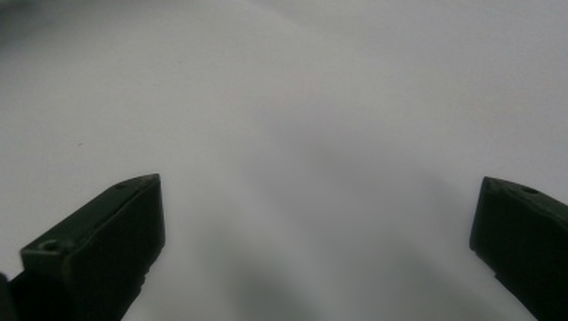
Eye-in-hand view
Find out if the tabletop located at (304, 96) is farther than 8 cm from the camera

yes

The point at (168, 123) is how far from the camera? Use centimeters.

about 16.3 cm

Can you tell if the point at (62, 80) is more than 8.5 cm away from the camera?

yes

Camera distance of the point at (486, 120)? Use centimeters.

about 14.0 cm

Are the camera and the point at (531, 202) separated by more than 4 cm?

yes

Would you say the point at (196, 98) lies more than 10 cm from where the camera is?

yes

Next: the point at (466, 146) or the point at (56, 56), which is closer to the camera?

the point at (466, 146)

